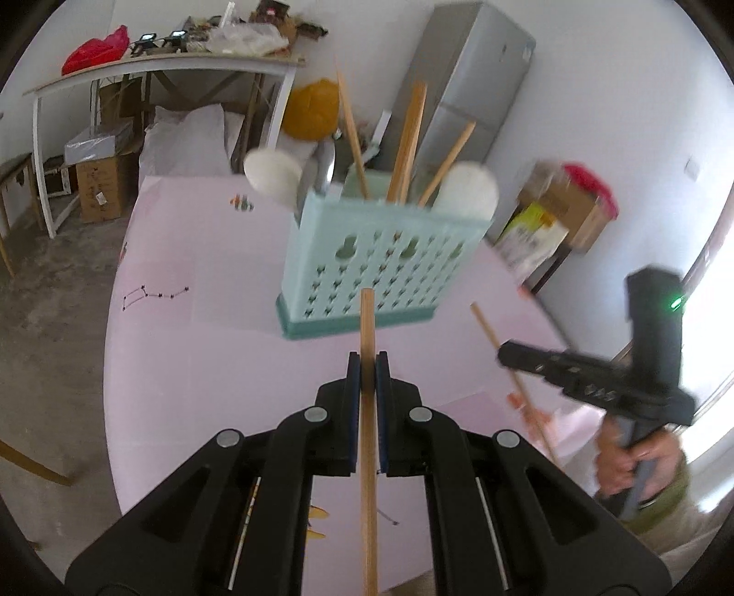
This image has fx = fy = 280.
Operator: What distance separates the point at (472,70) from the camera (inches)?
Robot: 51.0 in
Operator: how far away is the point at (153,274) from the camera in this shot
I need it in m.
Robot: 0.239 m
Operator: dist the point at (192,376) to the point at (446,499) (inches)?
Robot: 8.5 in
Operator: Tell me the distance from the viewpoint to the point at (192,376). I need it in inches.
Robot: 7.4 in
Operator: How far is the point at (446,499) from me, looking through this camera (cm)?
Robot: 4.6 cm
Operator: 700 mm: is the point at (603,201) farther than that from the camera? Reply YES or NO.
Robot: YES
